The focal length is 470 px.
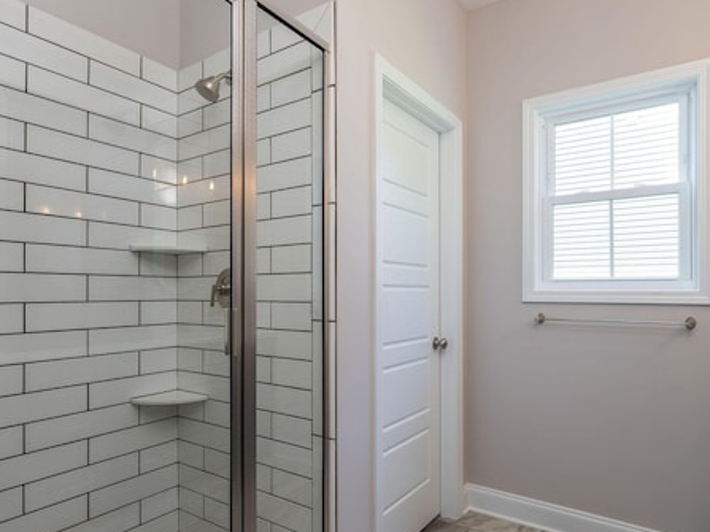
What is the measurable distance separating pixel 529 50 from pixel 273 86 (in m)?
1.49

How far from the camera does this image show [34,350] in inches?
60.9

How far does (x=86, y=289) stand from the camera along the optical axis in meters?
1.66

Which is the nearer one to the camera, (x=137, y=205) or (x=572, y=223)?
(x=137, y=205)

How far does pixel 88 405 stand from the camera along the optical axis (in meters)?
1.65

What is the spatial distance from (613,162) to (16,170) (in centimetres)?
244

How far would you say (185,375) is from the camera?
1.68 metres

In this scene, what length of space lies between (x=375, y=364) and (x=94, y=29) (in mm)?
1610

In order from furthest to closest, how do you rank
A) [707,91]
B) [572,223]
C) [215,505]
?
[572,223] → [707,91] → [215,505]

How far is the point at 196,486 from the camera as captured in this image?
1.62m

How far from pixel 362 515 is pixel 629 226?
1750 mm

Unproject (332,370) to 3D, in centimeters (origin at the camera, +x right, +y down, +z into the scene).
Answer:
(-8, 37, 161)

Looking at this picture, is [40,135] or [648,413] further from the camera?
[648,413]

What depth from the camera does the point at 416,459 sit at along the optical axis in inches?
89.4

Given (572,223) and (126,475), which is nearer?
(126,475)

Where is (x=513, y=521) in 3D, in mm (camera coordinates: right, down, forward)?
(815, 1311, 2327)

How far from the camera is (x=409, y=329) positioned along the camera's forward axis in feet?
7.31

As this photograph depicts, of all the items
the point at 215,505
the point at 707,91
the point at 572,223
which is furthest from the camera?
the point at 572,223

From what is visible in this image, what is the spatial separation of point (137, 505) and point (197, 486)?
10.9 inches

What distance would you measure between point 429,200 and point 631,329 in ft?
3.71

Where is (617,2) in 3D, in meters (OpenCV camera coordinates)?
(1.21, -1.21, 2.17)

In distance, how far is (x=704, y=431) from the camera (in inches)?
75.2

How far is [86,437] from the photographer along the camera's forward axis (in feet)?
5.39
